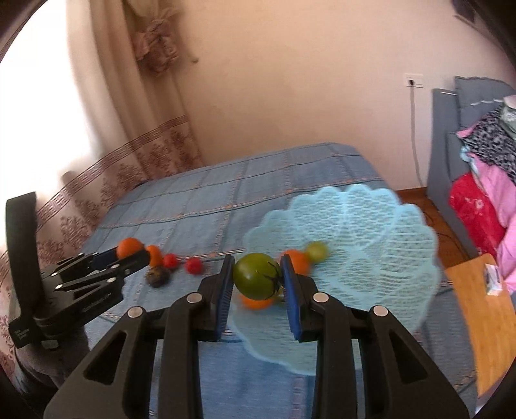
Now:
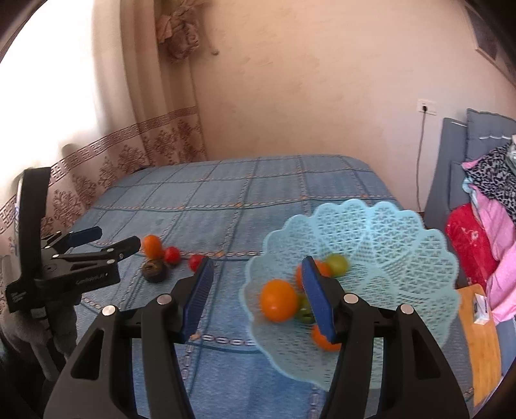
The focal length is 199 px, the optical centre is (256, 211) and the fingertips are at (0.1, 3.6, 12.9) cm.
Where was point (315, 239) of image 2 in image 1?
[295, 231]
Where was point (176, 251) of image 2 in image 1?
[174, 257]
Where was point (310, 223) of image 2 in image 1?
[287, 216]
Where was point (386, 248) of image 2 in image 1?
[365, 230]
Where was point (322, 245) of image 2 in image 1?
[303, 235]
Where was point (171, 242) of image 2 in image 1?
[170, 249]
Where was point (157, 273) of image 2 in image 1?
[159, 278]
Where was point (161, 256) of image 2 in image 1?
[161, 263]
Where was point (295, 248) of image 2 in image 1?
[275, 242]
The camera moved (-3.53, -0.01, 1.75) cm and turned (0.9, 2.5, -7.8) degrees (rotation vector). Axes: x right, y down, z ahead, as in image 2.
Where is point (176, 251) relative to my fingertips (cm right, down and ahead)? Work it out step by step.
Match in image 1: (174, 257)
Lens distortion: too large to triangulate
Depth: about 25.6 cm
Right of the camera: about -11.2 cm
Down from the camera: about 5.7 cm
Offset = (right, down, depth) - fingertips = (-11.2, 5.7, 25.6) - (0.1, 3.6, 12.9) = (-11.3, 2.1, 12.7) cm
Would closing now pinch that exact spot? no
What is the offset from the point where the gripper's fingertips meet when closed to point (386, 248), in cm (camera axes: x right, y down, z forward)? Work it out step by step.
Match in image 1: (365, 230)
Lens distortion: too large to triangulate
Depth: about 19.1 cm
Right of the camera: about 15.0 cm
Down from the camera: about 4.4 cm
Offset = (right, down, depth) - fingertips = (15.0, 4.4, 19.1) - (0.1, 3.6, 12.9) = (14.9, 0.8, 6.2) cm
Would closing now pinch that exact spot? no
